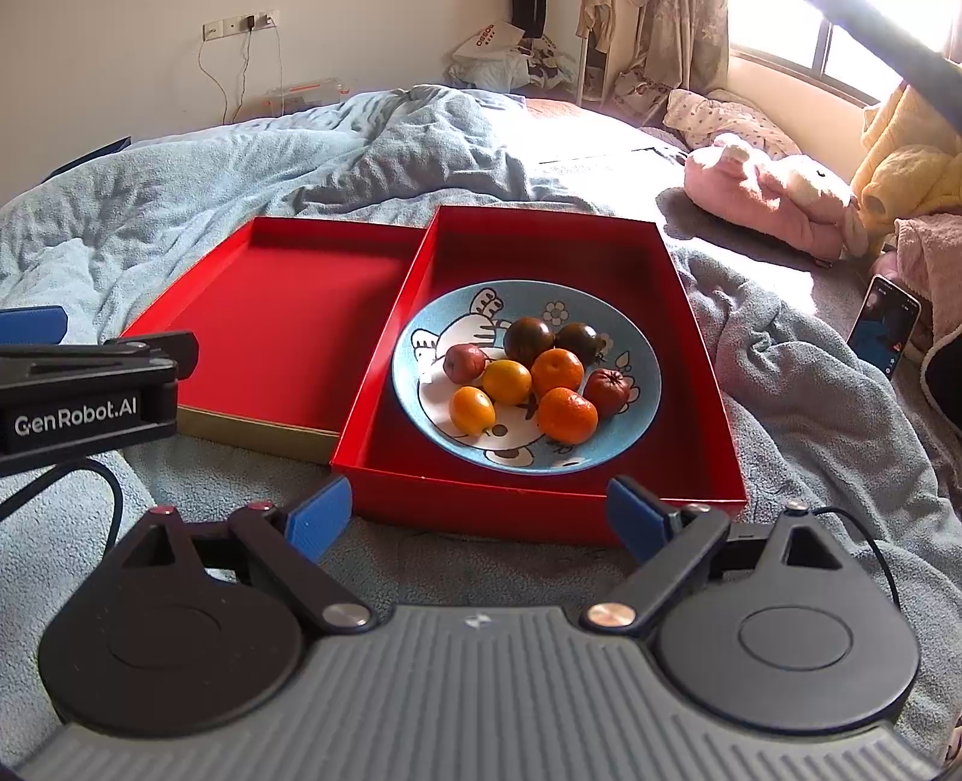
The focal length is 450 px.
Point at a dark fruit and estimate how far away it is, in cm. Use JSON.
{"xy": [576, 337], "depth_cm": 34.3}
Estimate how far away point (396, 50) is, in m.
1.768
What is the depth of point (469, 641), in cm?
5.1
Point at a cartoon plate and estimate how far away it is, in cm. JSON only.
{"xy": [475, 313], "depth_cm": 39.3}
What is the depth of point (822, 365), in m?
0.308
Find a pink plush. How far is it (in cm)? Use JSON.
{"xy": [789, 199], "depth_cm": 63.8}
